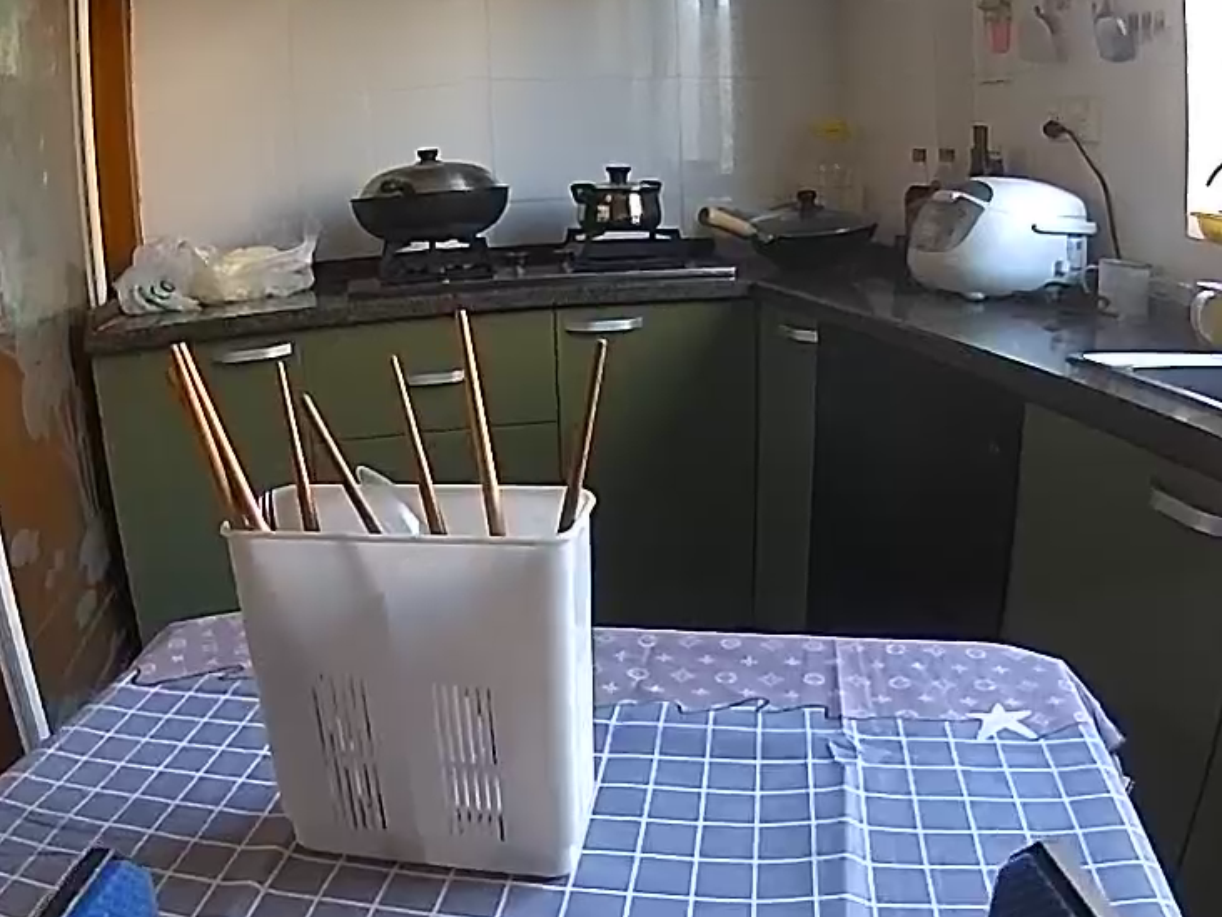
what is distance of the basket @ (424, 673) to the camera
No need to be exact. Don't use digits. sixteen inches
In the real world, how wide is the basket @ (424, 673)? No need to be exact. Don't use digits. six inches
